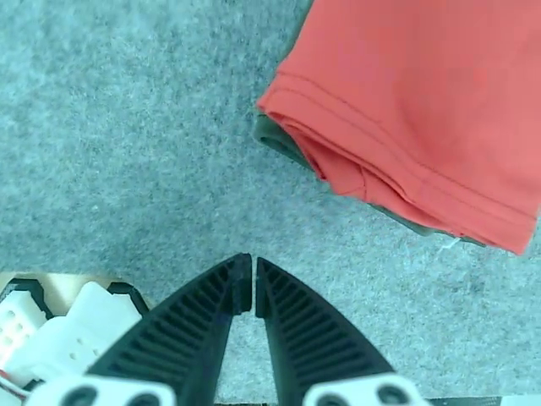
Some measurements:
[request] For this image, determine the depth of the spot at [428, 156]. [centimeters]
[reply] Around 18.6 cm.
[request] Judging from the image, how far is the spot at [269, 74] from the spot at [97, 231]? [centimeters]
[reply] approx 13.9 cm
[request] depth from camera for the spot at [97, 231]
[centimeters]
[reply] I'd say 22.8 cm.
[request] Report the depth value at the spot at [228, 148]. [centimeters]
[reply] It's 23.4 cm away.
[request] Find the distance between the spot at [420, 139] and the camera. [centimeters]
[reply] Close to 18.4 cm.
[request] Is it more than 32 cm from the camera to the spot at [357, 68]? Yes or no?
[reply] No.
